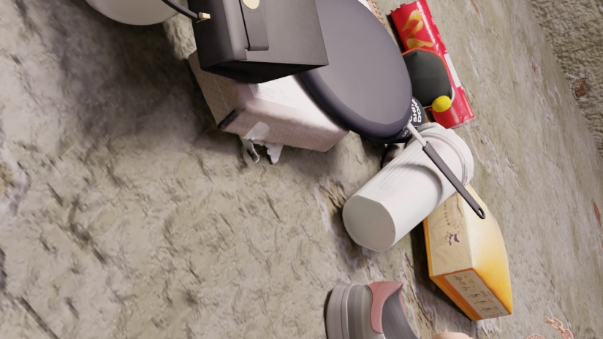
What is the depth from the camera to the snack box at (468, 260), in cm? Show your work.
Opposite edges: (469, 184), (490, 318)
True span across the view ~ 19.8 cm
Span in the image = sqrt((490 - 469)**2 + (318 - 184)**2) = 136 px
Focal length ~ 670 px
Depth = focal length * true span / span in the image = 670 * 19.8 / 136 = 97.5 cm
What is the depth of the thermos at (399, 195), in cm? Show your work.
Opposite edges: (348, 235), (463, 140)
True span across the view ~ 18.7 cm
Span in the image = sqrt((463 - 348)**2 + (235 - 140)**2) = 149 px
Depth = focal length * true span / span in the image = 670 * 18.7 / 149 = 84.1 cm
